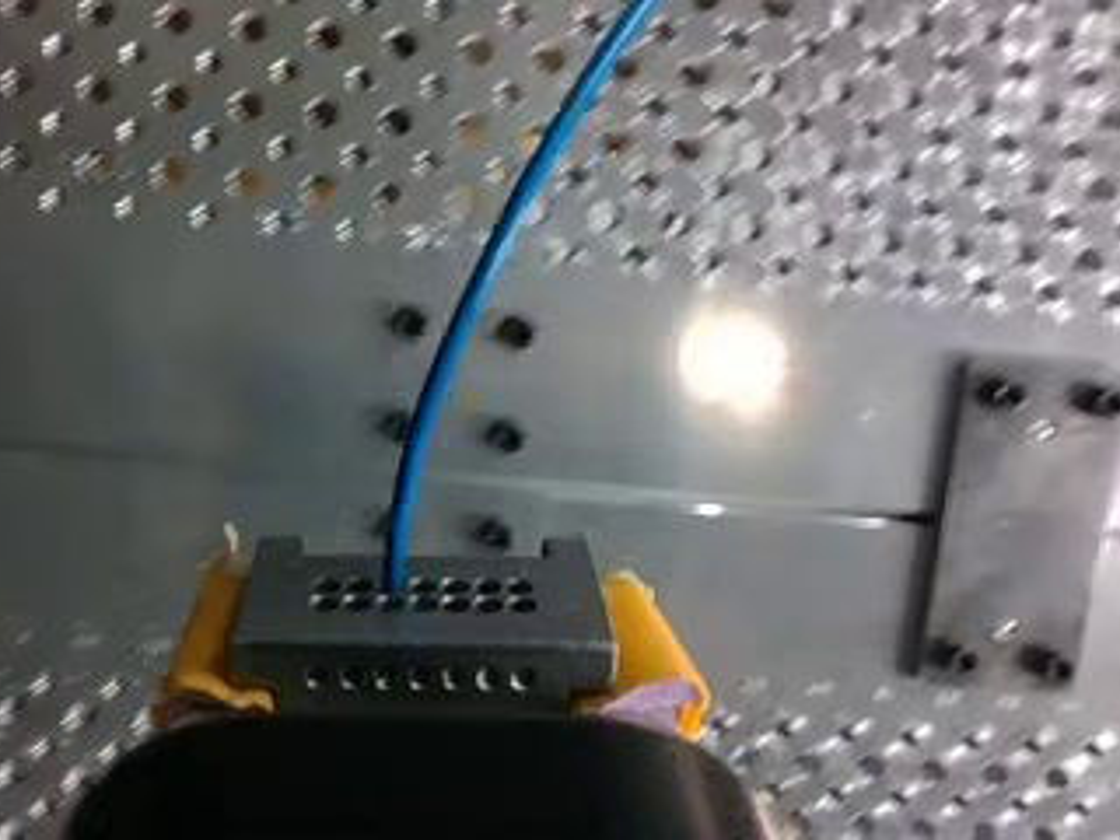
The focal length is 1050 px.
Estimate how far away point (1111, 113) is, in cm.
29.5
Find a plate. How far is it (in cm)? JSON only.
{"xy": [1020, 509], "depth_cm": 30.9}
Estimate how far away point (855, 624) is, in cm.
31.8
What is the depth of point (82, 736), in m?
0.314
